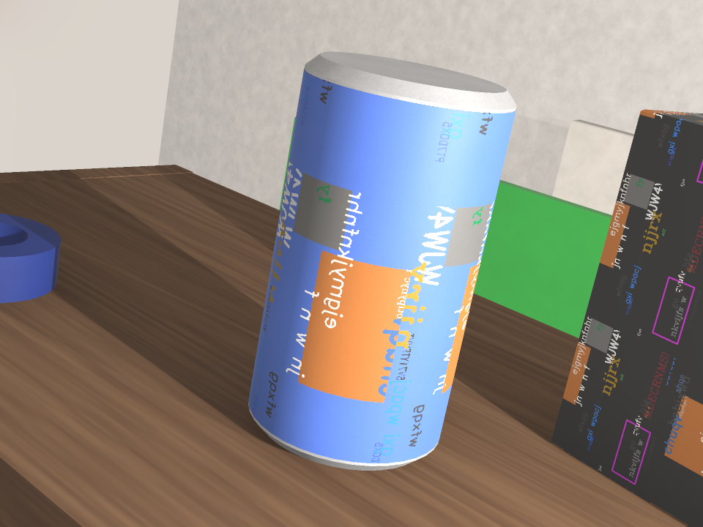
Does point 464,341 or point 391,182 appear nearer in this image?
point 391,182

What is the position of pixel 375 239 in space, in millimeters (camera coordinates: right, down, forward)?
(7, -7, 286)

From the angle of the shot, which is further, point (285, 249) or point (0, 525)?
point (0, 525)

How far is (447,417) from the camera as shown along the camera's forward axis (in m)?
0.362

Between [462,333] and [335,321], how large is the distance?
46 millimetres

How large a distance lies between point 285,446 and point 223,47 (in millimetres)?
5037

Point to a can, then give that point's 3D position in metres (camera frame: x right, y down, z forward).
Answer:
(376,257), at (0.007, -0.002, 0.288)

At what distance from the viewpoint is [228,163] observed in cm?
522.2

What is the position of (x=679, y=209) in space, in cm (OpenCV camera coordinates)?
(10.3, -1.7, 31.3)

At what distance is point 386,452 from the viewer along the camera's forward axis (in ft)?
1.014

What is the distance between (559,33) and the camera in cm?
370.7

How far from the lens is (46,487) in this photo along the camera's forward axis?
0.273 meters

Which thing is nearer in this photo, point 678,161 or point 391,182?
point 391,182

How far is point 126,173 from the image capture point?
607mm

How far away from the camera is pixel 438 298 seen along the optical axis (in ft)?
0.975

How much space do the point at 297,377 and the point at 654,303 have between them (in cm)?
11.8

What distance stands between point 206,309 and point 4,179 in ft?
0.632

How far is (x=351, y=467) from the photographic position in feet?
1.019
